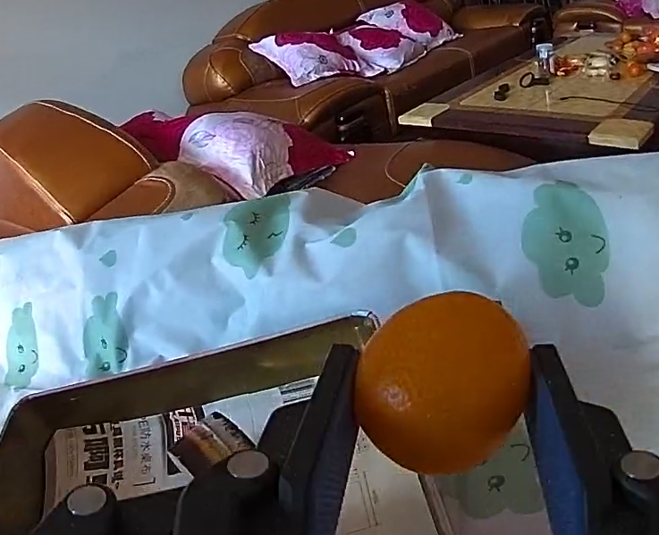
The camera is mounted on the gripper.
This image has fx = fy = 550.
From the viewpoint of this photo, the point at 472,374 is 0.10m away.
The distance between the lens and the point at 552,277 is 0.25m.
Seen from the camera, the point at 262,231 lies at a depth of 0.32m.
